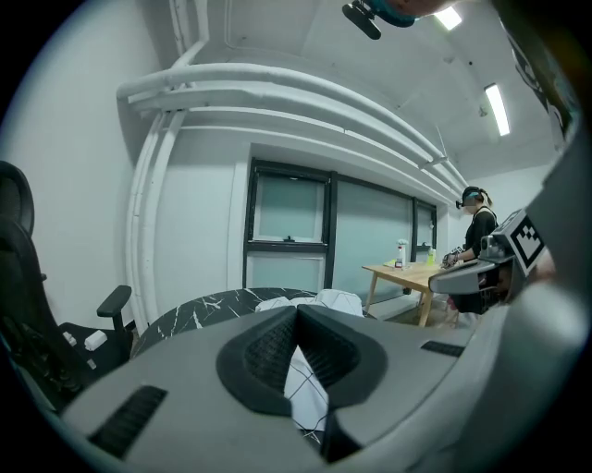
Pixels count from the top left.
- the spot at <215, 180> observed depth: 96 cm
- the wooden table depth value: 104 cm
